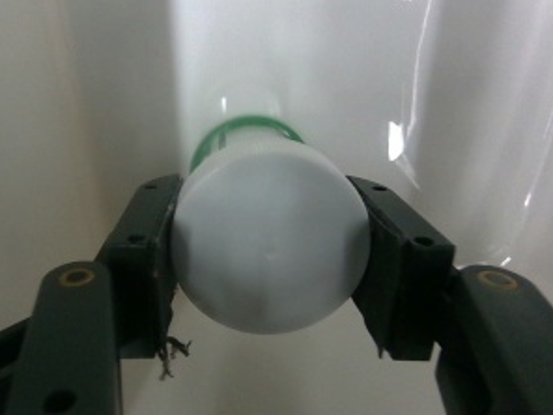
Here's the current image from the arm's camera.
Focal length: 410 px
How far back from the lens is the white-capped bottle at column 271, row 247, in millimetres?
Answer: About 81 mm
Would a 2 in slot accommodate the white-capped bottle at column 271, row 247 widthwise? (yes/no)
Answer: Yes
